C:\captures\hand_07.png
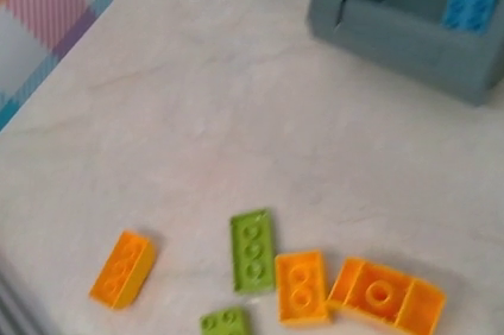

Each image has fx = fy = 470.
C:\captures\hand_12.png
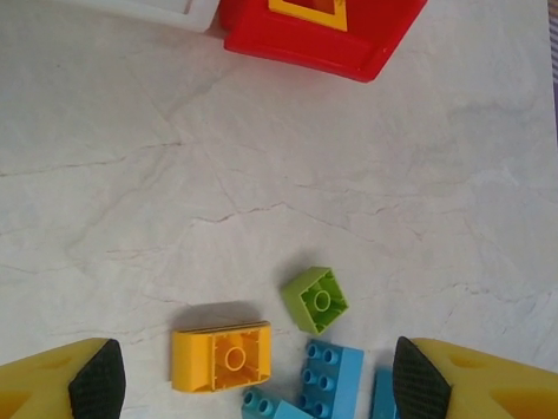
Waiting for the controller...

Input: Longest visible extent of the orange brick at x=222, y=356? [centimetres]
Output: 5.9 centimetres.
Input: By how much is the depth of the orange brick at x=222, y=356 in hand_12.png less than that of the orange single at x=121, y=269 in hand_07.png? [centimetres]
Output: 13.7 centimetres.
